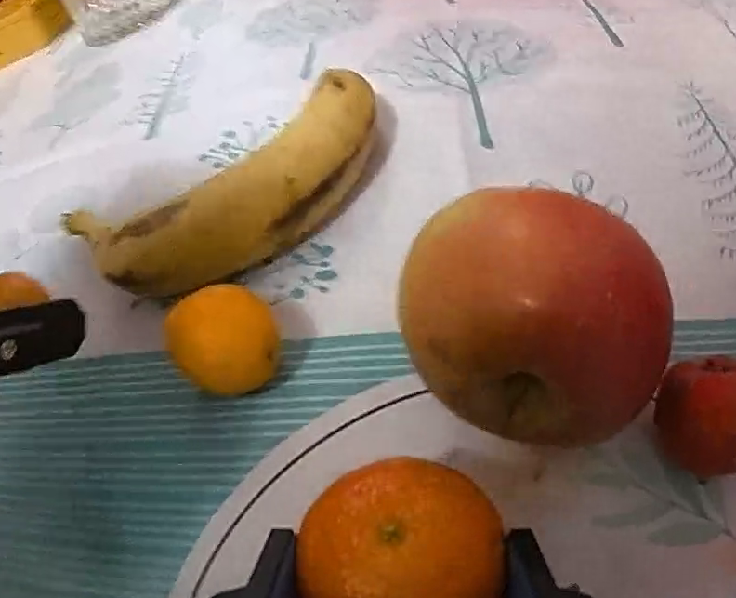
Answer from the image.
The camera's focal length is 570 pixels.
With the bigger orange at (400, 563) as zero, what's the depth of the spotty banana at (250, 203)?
About 9.3 centimetres.
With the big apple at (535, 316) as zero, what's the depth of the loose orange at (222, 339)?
About 4.6 centimetres.
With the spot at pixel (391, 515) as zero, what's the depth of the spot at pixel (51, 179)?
About 17.7 centimetres.
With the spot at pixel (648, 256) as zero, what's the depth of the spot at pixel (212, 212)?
About 6.9 centimetres.
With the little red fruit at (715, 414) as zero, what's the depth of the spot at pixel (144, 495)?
About 4.2 centimetres.
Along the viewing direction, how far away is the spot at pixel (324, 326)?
Looks like 18.4 centimetres.
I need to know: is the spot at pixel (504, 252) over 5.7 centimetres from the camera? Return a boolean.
true
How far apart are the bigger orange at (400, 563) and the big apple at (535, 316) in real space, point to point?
The distance is about 5.5 centimetres.
